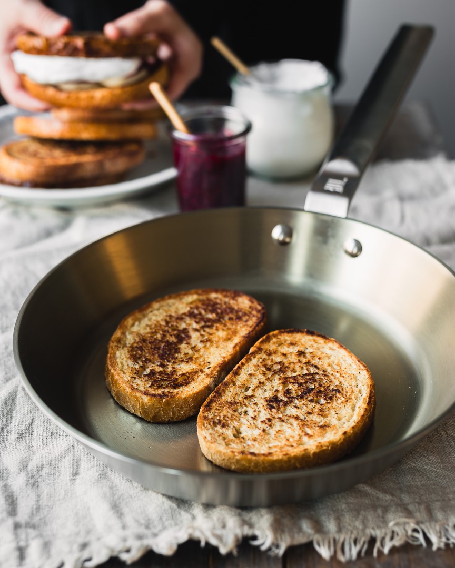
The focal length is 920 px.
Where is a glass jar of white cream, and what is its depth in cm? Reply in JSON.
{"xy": [286, 117], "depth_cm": 73.8}
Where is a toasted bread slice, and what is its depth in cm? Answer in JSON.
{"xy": [288, 406], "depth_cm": 52.2}
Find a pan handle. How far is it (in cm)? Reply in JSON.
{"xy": [368, 123], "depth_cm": 67.6}
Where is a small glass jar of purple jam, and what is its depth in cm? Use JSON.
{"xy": [211, 157], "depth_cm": 69.0}
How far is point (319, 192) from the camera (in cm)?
63.0
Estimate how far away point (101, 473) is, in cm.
51.3
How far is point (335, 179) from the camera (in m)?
0.64
